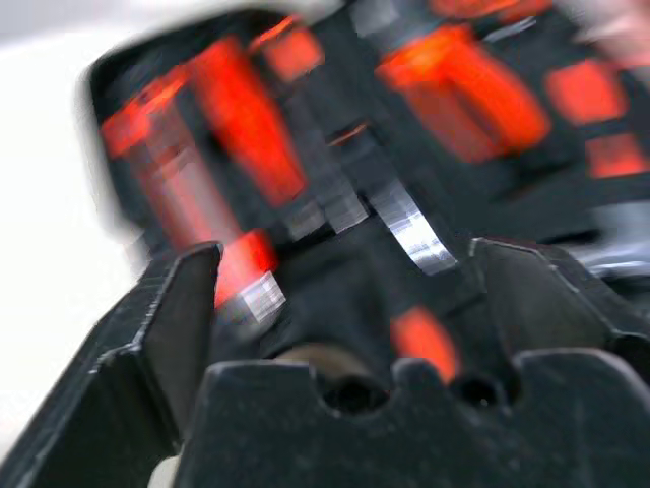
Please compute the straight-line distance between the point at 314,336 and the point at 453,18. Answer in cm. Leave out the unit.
19.2
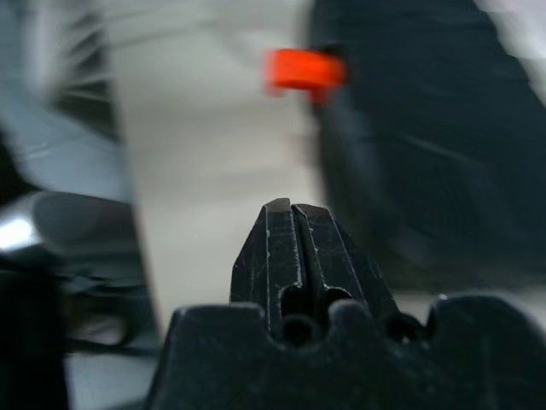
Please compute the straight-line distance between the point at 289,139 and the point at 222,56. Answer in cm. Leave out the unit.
9.9
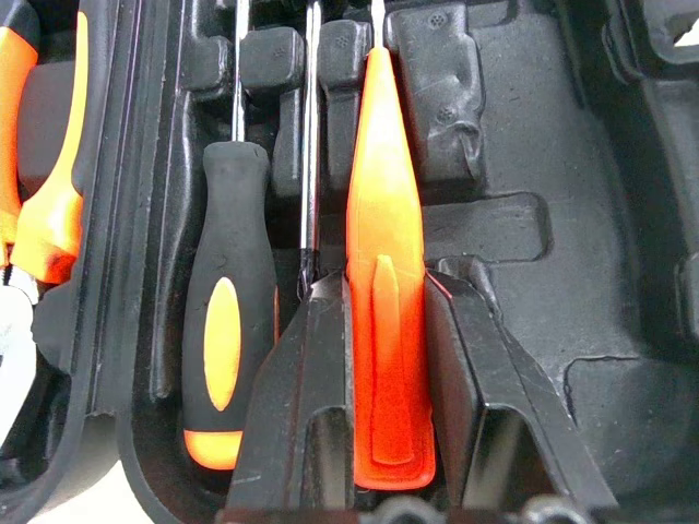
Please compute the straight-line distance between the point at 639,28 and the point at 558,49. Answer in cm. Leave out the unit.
2.2
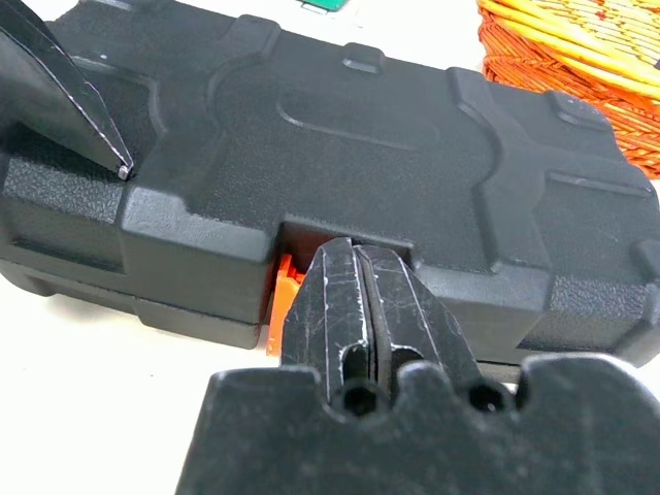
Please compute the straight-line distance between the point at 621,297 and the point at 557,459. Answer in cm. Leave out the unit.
9.2
